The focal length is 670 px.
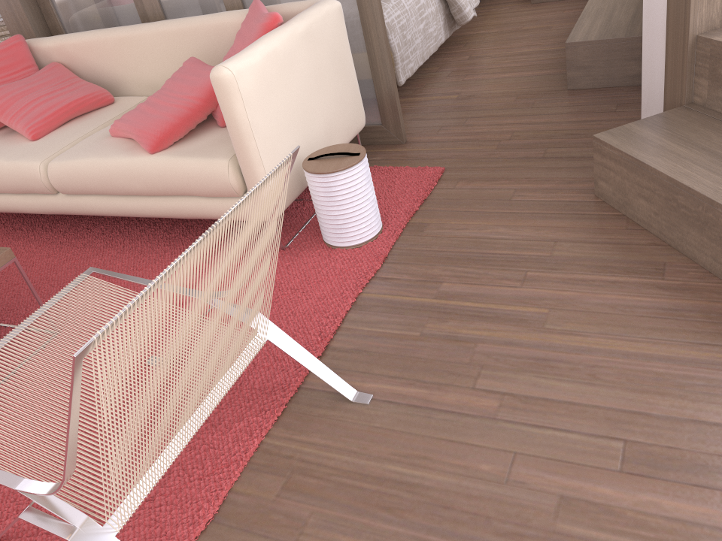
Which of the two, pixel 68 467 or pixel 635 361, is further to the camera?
pixel 635 361

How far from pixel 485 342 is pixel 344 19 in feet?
5.30

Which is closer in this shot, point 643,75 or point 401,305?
point 401,305

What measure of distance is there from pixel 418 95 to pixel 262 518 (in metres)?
2.78

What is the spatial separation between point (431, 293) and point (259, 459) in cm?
79

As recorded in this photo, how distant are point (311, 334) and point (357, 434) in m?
0.46

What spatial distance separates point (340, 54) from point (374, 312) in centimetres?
123

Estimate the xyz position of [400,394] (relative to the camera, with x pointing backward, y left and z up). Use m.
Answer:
(-1.82, -0.11, -0.34)

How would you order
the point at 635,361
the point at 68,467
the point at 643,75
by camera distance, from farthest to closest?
the point at 643,75 → the point at 635,361 → the point at 68,467

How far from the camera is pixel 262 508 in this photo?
62.9 inches

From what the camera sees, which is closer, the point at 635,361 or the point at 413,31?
the point at 635,361

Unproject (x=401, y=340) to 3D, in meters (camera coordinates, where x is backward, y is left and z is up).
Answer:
(-2.01, -0.12, -0.21)

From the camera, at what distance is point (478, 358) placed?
1872 mm

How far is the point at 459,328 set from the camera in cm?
200

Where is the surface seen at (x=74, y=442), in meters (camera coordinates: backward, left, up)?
(-1.15, 0.49, -0.30)

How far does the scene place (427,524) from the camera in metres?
1.47

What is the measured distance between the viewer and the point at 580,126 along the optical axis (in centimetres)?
300

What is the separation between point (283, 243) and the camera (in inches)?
104

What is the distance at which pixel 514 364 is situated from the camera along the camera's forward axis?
1825 millimetres

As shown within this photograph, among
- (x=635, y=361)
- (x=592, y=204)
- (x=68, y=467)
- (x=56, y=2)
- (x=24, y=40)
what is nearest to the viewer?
(x=68, y=467)

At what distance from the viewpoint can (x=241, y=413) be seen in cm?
187

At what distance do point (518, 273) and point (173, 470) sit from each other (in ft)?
3.96

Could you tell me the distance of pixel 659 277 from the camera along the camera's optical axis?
1999 mm
